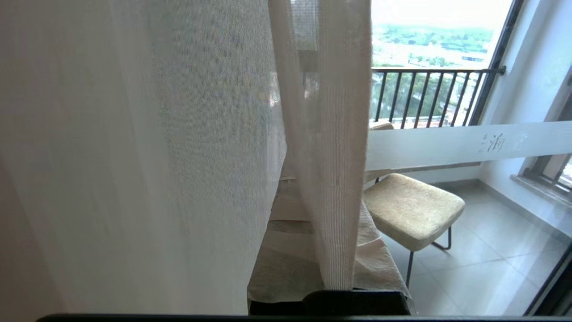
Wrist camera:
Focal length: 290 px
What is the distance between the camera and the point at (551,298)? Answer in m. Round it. 0.80
